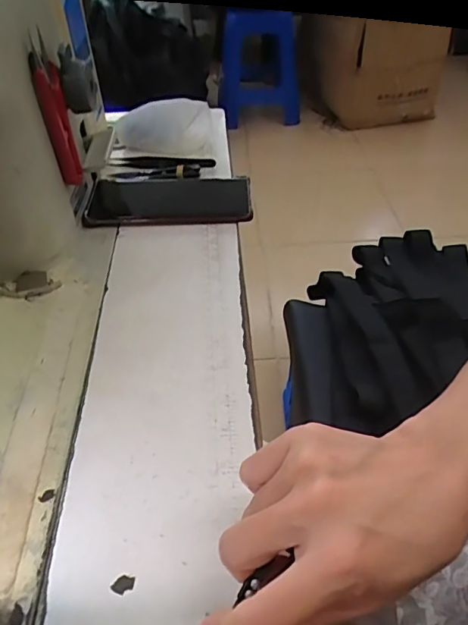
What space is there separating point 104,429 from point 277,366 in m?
1.000

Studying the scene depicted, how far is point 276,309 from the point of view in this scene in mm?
1412

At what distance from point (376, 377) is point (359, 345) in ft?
0.295

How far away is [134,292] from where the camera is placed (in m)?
0.408

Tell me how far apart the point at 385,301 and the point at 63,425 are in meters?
0.790

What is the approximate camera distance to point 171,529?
26.9 centimetres

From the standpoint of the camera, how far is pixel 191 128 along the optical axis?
0.557 m

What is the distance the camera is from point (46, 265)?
42.0cm

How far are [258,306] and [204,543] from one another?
115.7 centimetres

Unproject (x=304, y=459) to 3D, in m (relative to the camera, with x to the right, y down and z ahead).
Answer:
(0.031, 0.063, 0.210)

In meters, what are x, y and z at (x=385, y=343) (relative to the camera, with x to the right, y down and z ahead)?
(0.271, 0.055, 0.868)

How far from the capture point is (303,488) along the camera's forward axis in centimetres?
20.0

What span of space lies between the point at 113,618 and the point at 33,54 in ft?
1.192

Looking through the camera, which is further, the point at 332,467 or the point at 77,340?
the point at 77,340

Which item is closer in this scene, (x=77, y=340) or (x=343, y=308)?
(x=77, y=340)

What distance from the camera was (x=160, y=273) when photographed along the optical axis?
0.421 meters

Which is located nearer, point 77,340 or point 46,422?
point 46,422

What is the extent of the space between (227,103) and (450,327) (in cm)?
166.5

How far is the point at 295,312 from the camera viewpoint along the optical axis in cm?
100.9

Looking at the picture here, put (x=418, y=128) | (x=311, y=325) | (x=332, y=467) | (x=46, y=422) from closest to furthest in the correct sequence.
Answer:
1. (x=332, y=467)
2. (x=46, y=422)
3. (x=311, y=325)
4. (x=418, y=128)

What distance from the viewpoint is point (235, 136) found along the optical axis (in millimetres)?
1825

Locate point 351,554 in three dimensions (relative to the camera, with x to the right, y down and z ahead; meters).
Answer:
(0.044, 0.090, 0.182)

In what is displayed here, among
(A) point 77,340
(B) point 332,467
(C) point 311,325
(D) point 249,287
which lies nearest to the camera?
(B) point 332,467
